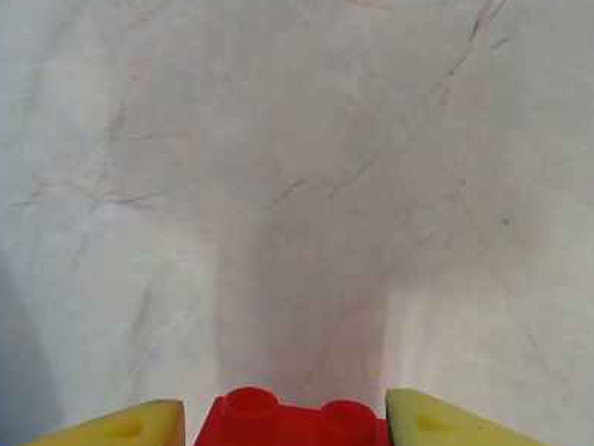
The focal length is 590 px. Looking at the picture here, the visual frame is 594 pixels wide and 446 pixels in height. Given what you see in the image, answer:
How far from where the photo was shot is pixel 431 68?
0.105 m

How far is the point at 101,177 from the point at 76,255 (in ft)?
0.064

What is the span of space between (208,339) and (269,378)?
1.5cm

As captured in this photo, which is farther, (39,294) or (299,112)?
(39,294)

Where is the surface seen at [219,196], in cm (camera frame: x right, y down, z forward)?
(-1.6, -0.5, 11.9)

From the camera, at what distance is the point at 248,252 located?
121mm

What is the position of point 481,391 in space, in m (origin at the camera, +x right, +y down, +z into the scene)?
(0.036, 0.033, 0.118)

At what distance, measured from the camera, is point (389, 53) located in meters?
0.106

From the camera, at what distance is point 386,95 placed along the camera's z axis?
10.8 centimetres

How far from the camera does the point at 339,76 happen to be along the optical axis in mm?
109

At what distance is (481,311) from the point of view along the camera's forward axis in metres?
0.114

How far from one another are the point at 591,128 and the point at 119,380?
110 millimetres

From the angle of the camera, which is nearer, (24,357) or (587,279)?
(587,279)

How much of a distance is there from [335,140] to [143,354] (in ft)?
0.212

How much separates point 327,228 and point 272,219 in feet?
0.037

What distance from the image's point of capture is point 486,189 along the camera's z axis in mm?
108

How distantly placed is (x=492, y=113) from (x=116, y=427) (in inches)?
3.11

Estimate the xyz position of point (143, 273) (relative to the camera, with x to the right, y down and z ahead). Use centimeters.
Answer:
(-3.3, 1.1, 12.7)

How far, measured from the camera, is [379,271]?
0.116 metres

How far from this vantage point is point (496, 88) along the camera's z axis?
104 mm
